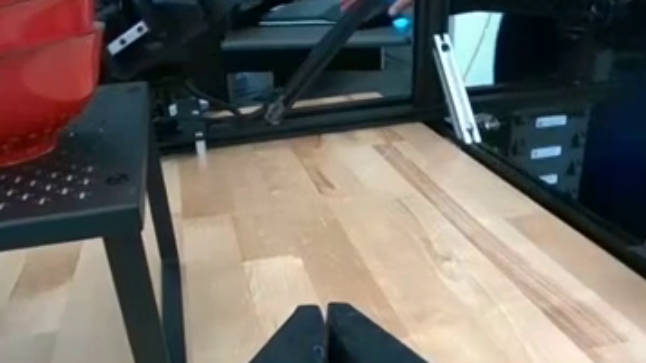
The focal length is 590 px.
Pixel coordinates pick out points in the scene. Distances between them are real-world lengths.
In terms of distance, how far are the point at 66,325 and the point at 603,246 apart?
1.393 feet

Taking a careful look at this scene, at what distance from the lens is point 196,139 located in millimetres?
747

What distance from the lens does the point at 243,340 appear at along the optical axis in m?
0.384

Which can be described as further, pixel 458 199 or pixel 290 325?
pixel 458 199

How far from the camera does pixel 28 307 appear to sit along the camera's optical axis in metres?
0.422

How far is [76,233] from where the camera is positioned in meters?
0.217

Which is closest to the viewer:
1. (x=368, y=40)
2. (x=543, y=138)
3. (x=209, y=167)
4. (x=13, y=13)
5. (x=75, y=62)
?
(x=13, y=13)

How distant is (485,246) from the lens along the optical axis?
493 mm

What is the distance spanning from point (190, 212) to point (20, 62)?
0.347 metres

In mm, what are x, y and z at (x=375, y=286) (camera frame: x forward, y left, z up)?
(440, -38, -79)

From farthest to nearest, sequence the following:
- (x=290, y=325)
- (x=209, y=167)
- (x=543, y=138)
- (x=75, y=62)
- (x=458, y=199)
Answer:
(x=543, y=138) > (x=209, y=167) > (x=458, y=199) > (x=75, y=62) > (x=290, y=325)

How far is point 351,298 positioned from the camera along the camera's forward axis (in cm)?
42.5

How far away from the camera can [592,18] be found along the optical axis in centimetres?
76.8

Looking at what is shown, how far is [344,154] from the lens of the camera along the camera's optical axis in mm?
719

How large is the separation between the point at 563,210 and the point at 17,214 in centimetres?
47.0

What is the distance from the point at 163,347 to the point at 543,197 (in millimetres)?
435

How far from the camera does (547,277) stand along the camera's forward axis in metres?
0.445

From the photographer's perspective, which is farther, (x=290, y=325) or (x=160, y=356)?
(x=160, y=356)

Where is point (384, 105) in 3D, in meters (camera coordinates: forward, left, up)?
(0.836, -0.083, 0.104)

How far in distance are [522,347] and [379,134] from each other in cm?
45.6

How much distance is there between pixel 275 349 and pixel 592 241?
1.575 feet

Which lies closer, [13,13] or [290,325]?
[290,325]

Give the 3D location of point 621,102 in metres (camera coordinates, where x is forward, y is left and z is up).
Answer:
(0.856, -0.410, 0.108)
